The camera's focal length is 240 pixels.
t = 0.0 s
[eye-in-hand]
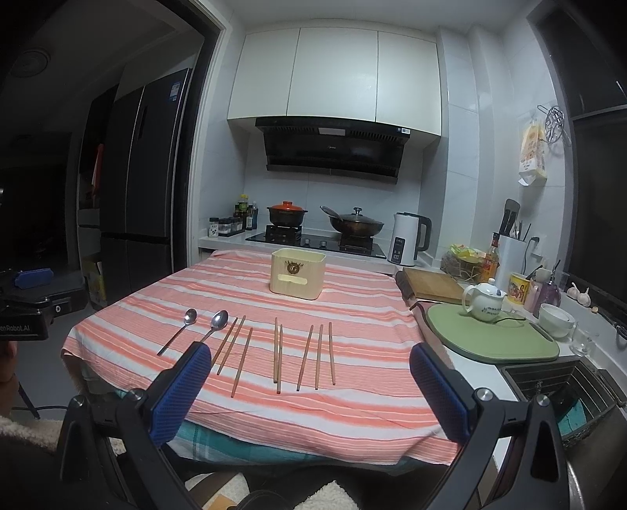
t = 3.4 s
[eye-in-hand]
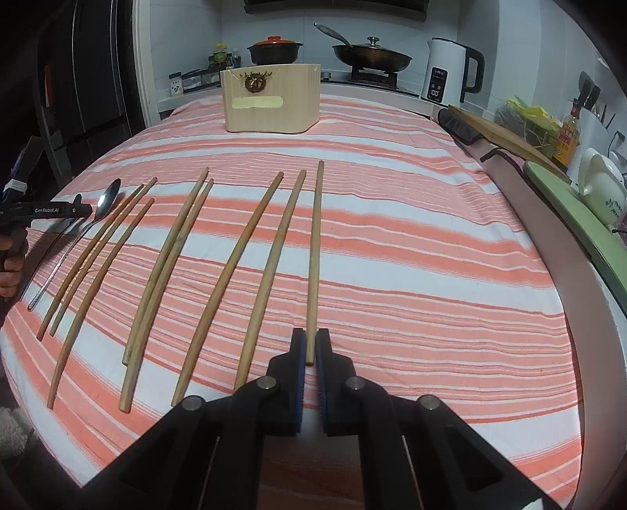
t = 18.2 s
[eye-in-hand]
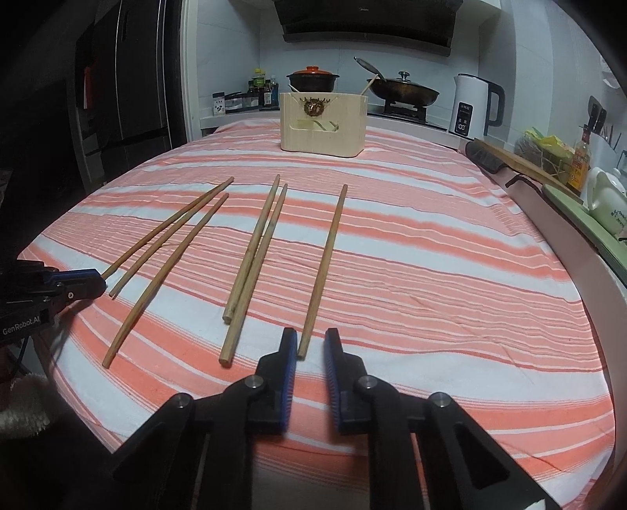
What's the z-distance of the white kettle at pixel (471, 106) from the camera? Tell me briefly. The camera is 50.7 cm from the white kettle at pixel (471, 106).
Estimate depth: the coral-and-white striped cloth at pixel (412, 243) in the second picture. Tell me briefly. Somewhere near 17.9 cm.
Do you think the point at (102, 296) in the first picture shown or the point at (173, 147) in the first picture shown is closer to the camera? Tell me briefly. Closer: the point at (173, 147) in the first picture shown
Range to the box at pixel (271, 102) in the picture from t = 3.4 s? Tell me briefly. The depth is 32.1 cm.
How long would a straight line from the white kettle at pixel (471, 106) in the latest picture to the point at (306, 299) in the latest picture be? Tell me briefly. Best guess: 84.6 cm.
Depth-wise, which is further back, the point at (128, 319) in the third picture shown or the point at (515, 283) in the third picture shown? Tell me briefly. The more distant is the point at (515, 283) in the third picture shown.
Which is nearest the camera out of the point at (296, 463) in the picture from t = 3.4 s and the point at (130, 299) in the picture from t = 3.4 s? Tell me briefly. The point at (296, 463) in the picture from t = 3.4 s is the nearer one.
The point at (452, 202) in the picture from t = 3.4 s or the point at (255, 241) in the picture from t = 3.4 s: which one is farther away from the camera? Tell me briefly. Probably the point at (452, 202) in the picture from t = 3.4 s.
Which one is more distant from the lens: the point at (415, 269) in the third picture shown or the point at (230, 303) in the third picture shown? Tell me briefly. The point at (415, 269) in the third picture shown is more distant.
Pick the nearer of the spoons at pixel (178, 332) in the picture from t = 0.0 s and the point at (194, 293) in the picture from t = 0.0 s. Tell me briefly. The spoons at pixel (178, 332) in the picture from t = 0.0 s is closer.
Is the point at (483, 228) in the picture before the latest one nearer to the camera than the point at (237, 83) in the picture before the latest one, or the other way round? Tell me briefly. Looks like the point at (483, 228) in the picture before the latest one.
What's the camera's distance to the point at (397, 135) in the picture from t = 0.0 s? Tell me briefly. Estimated at 110.2 cm.
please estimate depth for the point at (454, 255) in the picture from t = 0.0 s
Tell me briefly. It's about 98.1 cm away.
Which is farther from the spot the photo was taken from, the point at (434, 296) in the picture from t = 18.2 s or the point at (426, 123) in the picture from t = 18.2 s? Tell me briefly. The point at (426, 123) in the picture from t = 18.2 s is more distant.
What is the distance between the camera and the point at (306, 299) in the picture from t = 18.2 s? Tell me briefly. Looks like 15.1 cm.
